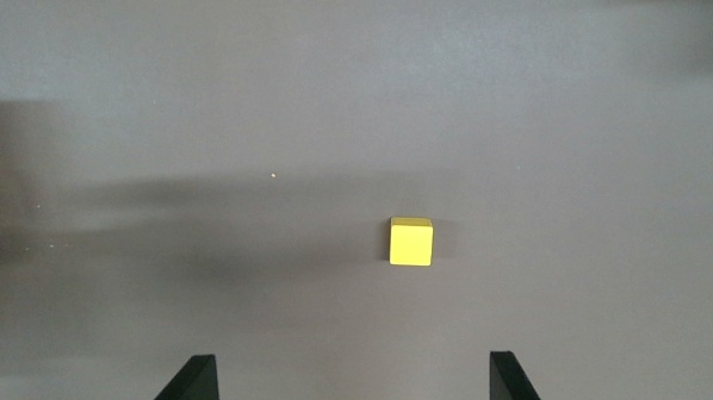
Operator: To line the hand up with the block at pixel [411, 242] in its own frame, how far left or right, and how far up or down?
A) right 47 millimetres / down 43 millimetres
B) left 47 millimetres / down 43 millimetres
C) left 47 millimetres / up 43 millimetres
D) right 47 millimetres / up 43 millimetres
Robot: A
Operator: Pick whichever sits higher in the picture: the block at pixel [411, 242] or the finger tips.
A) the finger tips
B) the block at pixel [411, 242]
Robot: B
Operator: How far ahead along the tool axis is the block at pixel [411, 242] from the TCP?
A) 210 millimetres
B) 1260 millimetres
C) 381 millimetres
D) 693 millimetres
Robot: C
